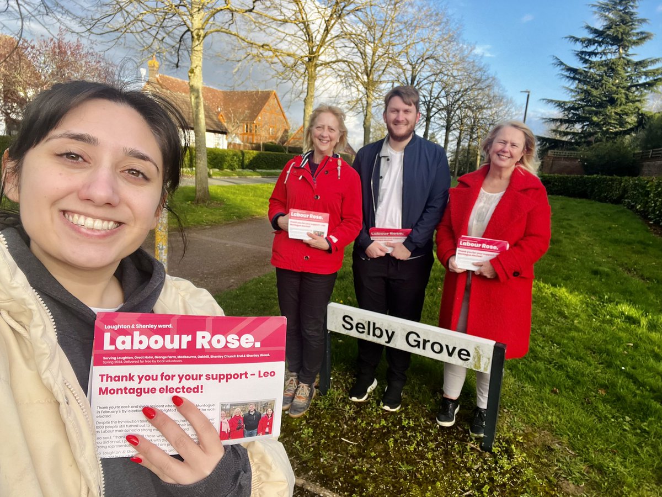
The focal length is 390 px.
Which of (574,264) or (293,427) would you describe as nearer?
(293,427)

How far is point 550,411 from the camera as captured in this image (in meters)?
3.16

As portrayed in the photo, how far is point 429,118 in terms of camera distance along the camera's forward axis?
87.1 ft

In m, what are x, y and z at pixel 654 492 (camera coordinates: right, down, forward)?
(2.03, 1.53, 2.43)

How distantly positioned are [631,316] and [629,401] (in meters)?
2.27

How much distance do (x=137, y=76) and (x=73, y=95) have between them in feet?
1.28

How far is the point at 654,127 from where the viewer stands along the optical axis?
22344 mm

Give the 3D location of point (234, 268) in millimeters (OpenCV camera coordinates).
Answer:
(-1614, 326, 6434)

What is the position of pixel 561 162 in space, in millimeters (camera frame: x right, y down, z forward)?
(17320, -6477, 28953)

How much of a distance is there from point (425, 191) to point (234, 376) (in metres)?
2.14

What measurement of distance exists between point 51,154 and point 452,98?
31.4 metres

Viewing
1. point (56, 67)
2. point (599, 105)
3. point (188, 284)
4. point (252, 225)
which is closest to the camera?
point (188, 284)

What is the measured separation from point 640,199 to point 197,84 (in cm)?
1519

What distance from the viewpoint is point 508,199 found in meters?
2.54

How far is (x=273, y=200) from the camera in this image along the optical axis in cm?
311

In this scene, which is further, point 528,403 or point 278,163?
point 278,163

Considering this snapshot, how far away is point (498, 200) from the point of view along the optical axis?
8.71 ft

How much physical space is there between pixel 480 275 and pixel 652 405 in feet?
6.92

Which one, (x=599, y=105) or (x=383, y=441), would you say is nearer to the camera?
(x=383, y=441)

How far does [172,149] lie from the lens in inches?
50.4

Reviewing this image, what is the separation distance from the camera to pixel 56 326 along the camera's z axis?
1.01 metres

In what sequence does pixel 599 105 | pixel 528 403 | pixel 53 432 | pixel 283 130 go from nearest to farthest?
pixel 53 432, pixel 528 403, pixel 599 105, pixel 283 130

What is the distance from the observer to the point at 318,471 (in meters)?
2.52
